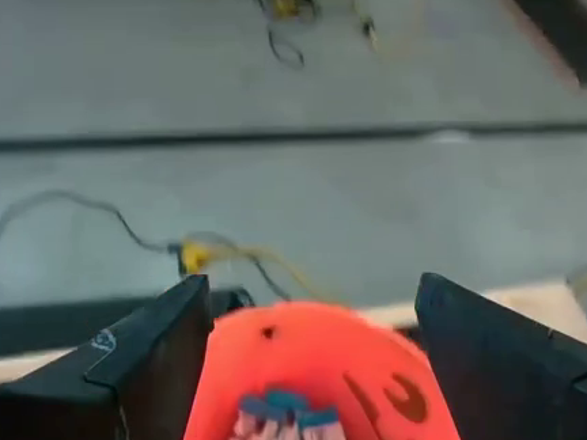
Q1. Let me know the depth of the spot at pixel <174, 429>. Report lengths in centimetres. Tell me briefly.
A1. Relative to the camera, the spot at pixel <174, 429> sits at a depth of 7.9cm.

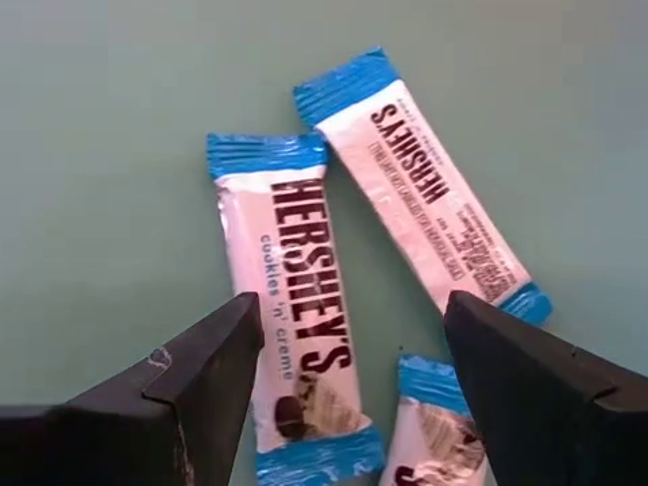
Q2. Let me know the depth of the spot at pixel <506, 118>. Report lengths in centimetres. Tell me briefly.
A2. Relative to the camera, the spot at pixel <506, 118> sits at a depth of 14.5cm.

